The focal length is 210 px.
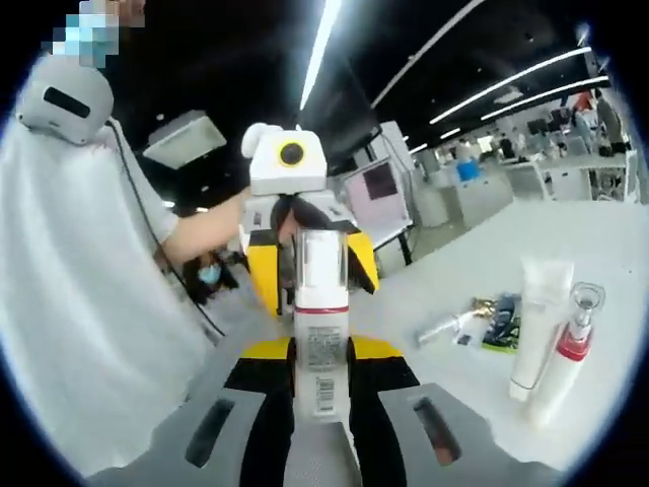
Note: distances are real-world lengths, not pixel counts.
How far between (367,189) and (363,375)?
82.9cm

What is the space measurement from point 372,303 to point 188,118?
284.2 cm

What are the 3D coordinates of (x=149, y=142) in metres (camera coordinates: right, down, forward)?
(-2.192, -1.297, 1.853)

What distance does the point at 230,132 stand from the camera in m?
2.88

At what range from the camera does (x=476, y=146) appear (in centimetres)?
348.6

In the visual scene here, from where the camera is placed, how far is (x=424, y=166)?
4400 mm

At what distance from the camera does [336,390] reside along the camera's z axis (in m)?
0.10

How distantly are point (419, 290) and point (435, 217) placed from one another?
3438 millimetres

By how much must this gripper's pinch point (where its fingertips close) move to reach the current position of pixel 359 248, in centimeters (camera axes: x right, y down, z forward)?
(1.7, -5.2, 2.8)

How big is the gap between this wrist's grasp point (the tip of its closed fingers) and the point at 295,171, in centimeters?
14.7

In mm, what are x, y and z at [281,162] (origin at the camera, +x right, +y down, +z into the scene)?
(-37, -76, 189)

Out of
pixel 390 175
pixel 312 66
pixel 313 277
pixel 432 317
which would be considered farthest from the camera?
pixel 312 66

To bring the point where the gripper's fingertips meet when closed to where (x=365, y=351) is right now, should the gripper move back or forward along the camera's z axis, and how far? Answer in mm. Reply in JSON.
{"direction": "back", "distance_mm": 38}

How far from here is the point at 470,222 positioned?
2.52 meters

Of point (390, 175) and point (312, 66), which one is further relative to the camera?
point (312, 66)

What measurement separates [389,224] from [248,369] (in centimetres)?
73.5

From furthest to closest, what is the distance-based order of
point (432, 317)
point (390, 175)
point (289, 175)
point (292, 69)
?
point (292, 69), point (390, 175), point (432, 317), point (289, 175)

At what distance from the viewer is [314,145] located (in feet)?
0.63

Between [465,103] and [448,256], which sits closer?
[448,256]

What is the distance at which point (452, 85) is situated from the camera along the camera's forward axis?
2810mm

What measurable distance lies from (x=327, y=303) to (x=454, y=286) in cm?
49.1

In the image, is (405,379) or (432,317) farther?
(432,317)

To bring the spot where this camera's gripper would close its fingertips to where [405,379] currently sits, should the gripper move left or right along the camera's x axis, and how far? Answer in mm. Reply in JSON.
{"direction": "right", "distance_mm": 21}

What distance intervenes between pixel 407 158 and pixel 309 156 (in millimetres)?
4939

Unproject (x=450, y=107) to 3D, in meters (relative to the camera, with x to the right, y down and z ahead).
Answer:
(3.039, -3.218, 3.599)

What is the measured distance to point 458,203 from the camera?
2.99m

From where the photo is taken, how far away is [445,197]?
3.22 meters
